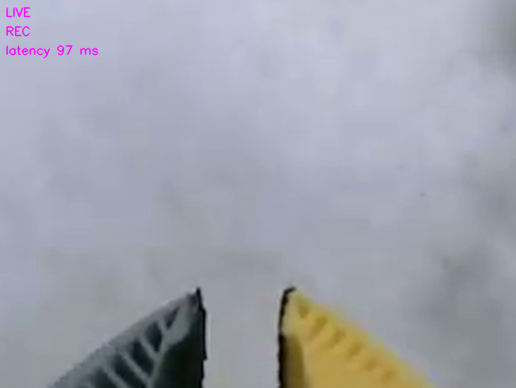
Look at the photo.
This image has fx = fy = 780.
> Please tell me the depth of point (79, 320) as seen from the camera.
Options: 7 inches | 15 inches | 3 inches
7 inches
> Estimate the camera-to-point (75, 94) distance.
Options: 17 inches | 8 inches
8 inches
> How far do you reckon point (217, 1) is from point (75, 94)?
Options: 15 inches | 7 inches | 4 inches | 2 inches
2 inches
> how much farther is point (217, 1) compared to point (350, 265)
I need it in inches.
1 inch
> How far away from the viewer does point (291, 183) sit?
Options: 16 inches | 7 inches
7 inches
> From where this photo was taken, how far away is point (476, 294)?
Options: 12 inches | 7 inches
7 inches
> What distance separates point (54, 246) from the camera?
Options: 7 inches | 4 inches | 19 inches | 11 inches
7 inches
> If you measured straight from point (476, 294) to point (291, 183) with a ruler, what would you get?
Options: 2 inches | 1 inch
2 inches
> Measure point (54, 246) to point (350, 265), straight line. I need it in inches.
3 inches
